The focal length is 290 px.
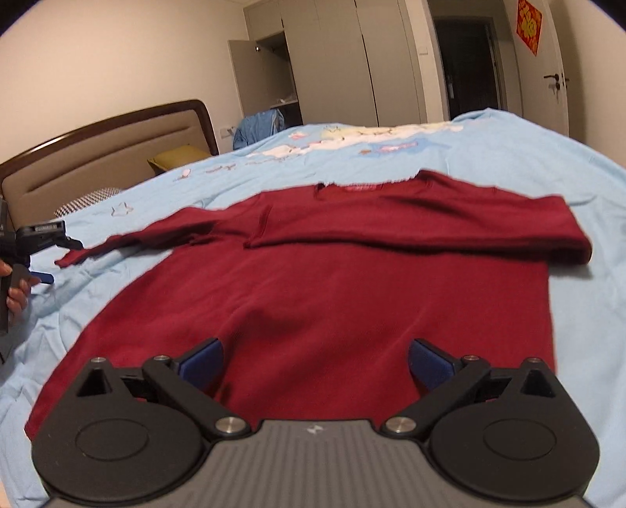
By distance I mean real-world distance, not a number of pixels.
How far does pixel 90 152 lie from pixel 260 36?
242.2 cm

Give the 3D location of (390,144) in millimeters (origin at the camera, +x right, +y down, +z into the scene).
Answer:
(220, -390, 807)

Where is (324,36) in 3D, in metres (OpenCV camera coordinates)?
(0.062, -2.390, 2.228)

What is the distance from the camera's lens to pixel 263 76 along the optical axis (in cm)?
280.3

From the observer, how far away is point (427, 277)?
198 mm

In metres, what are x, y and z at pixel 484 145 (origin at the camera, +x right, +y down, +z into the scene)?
(0.404, -0.308, 0.571)

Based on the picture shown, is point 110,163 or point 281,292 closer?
point 281,292

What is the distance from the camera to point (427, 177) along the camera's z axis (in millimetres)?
383

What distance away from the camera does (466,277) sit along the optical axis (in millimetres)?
188

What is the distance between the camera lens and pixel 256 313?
0.180 meters

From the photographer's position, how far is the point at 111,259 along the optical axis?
35.5 centimetres

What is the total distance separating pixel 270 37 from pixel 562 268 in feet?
11.822

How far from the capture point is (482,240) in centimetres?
20.7

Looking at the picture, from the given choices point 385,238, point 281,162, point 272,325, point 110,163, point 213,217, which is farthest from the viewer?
point 110,163

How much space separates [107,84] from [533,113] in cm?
342.9

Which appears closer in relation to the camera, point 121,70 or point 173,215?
point 173,215

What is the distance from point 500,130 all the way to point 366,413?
982 millimetres

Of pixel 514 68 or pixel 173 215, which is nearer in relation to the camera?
pixel 173 215

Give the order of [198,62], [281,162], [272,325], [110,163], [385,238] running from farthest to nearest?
[198,62]
[110,163]
[281,162]
[385,238]
[272,325]

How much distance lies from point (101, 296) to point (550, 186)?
2.064ft

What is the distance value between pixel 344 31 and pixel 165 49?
5.611 ft

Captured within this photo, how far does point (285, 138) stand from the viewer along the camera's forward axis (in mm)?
1513

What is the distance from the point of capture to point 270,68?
285.7 cm
